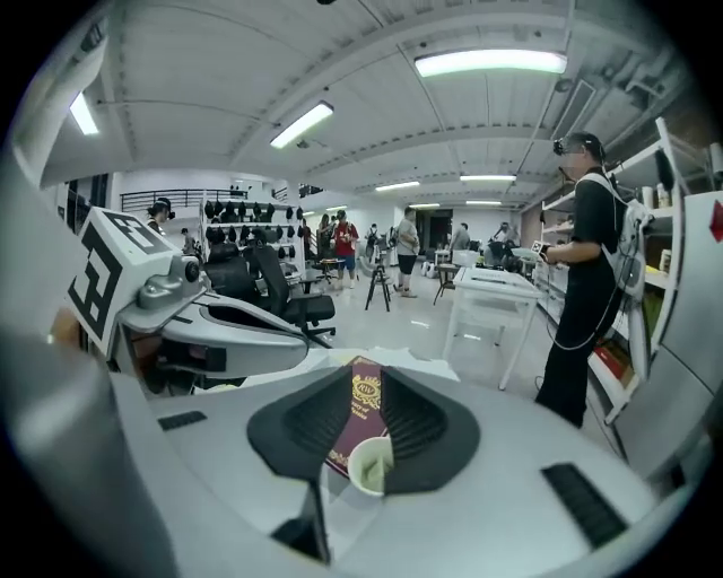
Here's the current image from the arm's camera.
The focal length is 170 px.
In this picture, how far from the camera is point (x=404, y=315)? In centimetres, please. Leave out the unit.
239
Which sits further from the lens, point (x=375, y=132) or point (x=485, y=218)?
point (x=485, y=218)
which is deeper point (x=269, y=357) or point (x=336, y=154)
point (x=336, y=154)
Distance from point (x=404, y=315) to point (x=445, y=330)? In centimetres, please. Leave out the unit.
62
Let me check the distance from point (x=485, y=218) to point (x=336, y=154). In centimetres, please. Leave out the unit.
475
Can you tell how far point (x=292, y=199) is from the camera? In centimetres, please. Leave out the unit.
385
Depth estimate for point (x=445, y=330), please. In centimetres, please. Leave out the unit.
197
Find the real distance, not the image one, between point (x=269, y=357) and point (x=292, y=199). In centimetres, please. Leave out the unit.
473
